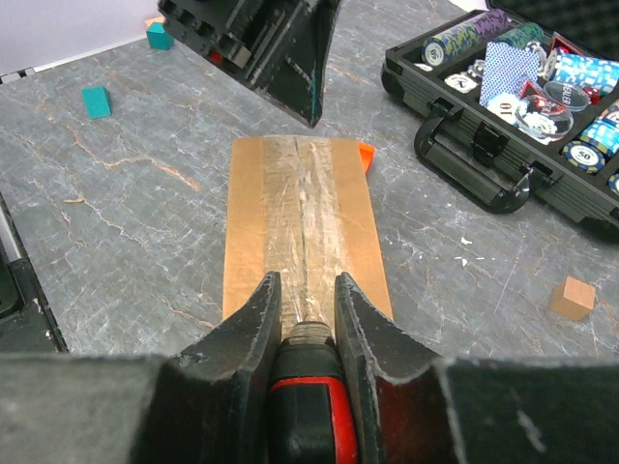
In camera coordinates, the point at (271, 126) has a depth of 49.8 centimeters.
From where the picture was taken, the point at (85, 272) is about 37.8 centimeters away.
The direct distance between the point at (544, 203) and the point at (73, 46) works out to 66.8 centimeters.
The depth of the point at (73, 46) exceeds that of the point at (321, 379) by 52.4 centimeters.
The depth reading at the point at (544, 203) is 44.6 centimeters.
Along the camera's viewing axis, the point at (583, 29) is 51.6 centimeters out.
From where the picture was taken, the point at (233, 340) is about 8.6 centimeters away.
